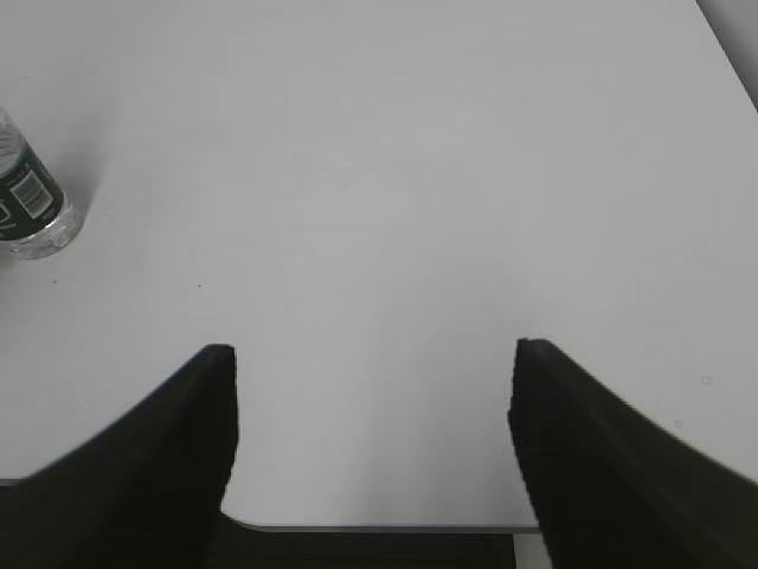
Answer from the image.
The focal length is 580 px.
Query: From the wrist camera, does the bottle seen at (40, 222) show up left or right of the gripper? Answer in a sentence.
Result: I'm going with left.
Query: How far should I advance the hand so its fingertips are level with the bottle seen at (40, 222)? Tell me briefly.
Result: The bottle seen at (40, 222): 287 millimeters.
